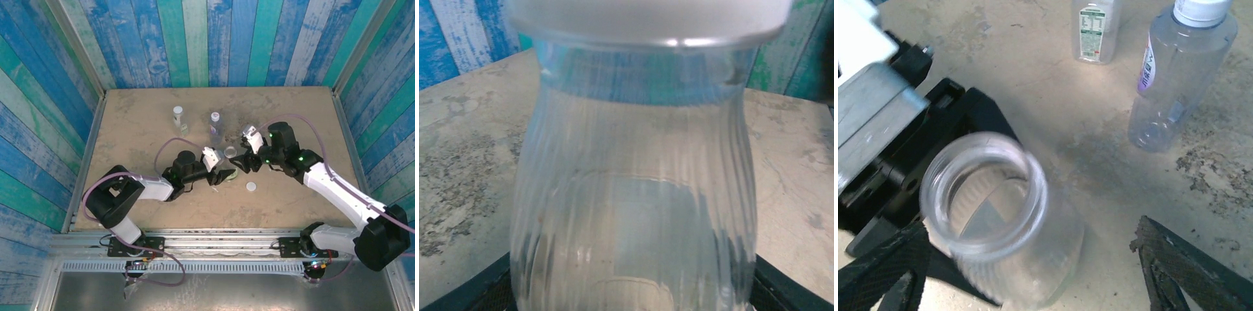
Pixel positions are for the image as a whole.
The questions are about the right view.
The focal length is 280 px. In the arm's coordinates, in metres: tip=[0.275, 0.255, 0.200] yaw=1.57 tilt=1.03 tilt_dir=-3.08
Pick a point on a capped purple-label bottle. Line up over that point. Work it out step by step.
Capped purple-label bottle: pixel (1176, 80)
Going straight down, the gripper lands at: (1033, 234)
Gap right in the picture ≈ 0.104 m
Gap up in the picture ≈ 0.126 m
Picture right, in the arm's axes = (cos(yaw), sin(yaw)) = (cos(1.57), sin(1.57)) = (0.001, 1.000)
Picture up, in the arm's axes = (-sin(yaw), cos(yaw)) = (-1.000, 0.001)
Move = gap right × picture right + gap up × picture up = 0.104 × (0.001, 1.000) + 0.126 × (-1.000, 0.001) = (-0.126, 0.104) m
New position = tip + move = (0.275, 0.255) + (-0.126, 0.104) = (0.149, 0.359) m
Distance to move = √((-0.126)² + 0.104²) = 0.163 m
Lined up before moving (within 0.02 m)? 0.163 ≥ 0.02, so no
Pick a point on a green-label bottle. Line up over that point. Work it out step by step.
Green-label bottle: pixel (1095, 17)
Going straight down, the gripper lands at: (1033, 234)
Gap right in the picture ≈ 0.065 m
Gap up in the picture ≈ 0.273 m
Picture right, in the arm's axes = (cos(yaw), sin(yaw)) = (cos(1.57), sin(1.57)) = (0.001, 1.000)
Picture up, in the arm's axes = (-sin(yaw), cos(yaw)) = (-1.000, 0.001)
Move = gap right × picture right + gap up × picture up = 0.065 × (0.001, 1.000) + 0.273 × (-1.000, 0.001) = (-0.273, 0.065) m
New position = tip + move = (0.275, 0.255) + (-0.273, 0.065) = (0.002, 0.320) m
Distance to move = √((-0.273)² + 0.065²) = 0.281 m
Lined up before moving (within 0.02 m)? 0.281 ≥ 0.02, so no
